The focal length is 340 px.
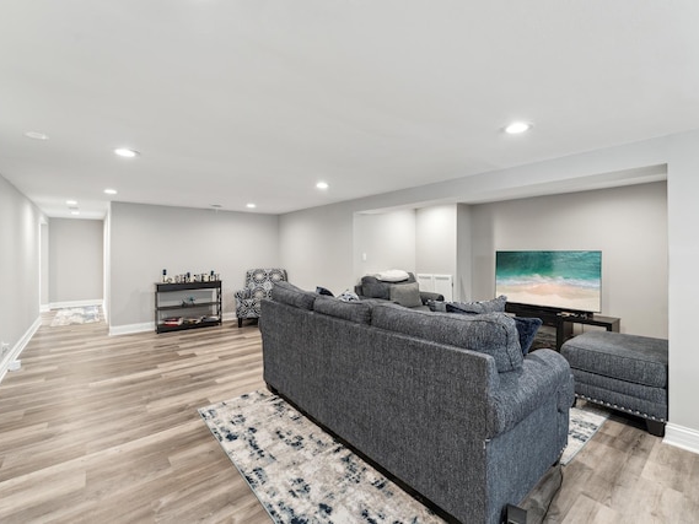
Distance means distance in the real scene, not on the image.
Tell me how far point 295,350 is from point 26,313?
17.2 ft

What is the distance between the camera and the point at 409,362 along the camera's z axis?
6.03ft

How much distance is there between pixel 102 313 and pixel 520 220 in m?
8.64

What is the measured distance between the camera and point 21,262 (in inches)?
196

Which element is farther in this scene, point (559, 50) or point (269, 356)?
point (269, 356)

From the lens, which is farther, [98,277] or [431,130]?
[98,277]

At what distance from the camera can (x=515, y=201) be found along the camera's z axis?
5287 mm

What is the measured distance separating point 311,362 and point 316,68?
6.56 ft

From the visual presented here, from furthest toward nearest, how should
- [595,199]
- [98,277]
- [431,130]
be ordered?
1. [98,277]
2. [595,199]
3. [431,130]

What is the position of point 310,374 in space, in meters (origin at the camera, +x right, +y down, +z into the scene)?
(-0.31, 0.89, 2.68)

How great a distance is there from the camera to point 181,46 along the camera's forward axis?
1438 mm

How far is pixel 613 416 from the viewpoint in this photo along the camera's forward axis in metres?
2.85

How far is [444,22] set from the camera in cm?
128

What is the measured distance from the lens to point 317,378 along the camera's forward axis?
259 cm

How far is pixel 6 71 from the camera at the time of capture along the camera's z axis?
1.67 meters

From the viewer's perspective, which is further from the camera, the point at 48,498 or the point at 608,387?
the point at 608,387

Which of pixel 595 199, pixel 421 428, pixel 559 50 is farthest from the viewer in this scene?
pixel 595 199

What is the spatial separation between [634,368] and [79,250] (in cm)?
1085

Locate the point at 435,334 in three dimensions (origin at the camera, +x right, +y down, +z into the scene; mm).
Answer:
(454, 381, 1781)

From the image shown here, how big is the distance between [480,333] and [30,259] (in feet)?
23.8

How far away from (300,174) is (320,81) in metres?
2.12

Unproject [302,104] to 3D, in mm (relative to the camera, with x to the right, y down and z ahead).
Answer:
(-273, -926, 2008)

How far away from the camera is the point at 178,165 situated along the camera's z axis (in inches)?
134
